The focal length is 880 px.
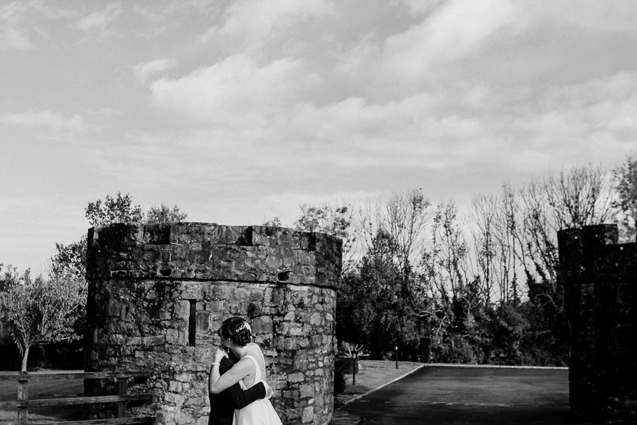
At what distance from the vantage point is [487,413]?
16438mm

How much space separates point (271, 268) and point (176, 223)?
159 centimetres

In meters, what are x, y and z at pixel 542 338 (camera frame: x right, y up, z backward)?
(8.54, -4.84, -34.27)

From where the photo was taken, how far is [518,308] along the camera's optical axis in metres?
35.5

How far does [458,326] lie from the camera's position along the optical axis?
36.0 metres

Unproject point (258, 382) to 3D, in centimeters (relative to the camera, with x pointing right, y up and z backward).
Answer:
(-41, -115, -593)

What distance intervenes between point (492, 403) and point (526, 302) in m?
20.2

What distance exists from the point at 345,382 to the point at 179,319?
954 cm

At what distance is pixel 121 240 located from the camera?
12.8 meters

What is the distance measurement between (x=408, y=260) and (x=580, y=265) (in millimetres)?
24932

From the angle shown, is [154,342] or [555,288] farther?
[555,288]

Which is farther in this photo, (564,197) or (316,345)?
(564,197)

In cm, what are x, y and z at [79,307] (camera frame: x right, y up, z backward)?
(-748, -300, -2713)

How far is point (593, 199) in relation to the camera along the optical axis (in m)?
40.6

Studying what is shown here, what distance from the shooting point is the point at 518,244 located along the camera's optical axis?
43.1 m

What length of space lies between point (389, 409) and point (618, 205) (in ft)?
87.6

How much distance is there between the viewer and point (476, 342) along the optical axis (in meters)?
34.8

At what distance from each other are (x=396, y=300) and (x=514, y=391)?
11905 mm

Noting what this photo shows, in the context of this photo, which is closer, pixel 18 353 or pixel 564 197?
pixel 18 353

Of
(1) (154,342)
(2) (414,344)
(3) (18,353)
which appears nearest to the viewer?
(1) (154,342)

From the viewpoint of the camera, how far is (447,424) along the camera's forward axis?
47.4 ft

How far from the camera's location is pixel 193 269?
41.8ft

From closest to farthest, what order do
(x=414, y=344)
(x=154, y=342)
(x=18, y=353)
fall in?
(x=154, y=342)
(x=18, y=353)
(x=414, y=344)
